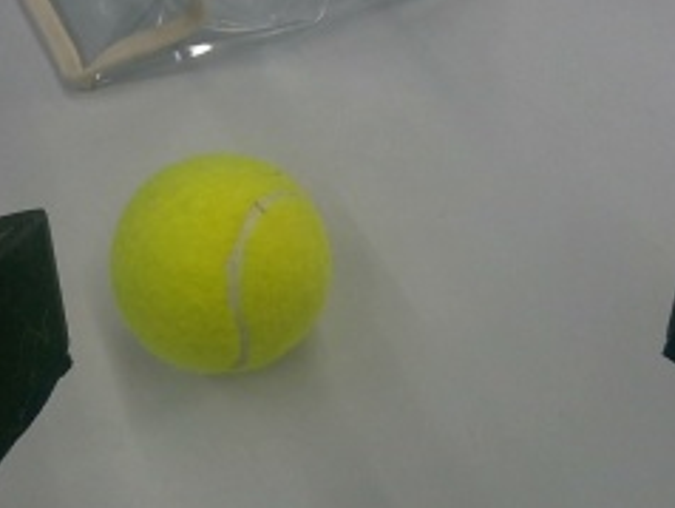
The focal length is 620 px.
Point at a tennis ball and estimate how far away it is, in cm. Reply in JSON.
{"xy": [219, 254], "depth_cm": 16.0}
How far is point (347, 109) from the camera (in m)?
0.277
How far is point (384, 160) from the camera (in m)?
0.261
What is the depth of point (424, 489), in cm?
18.8
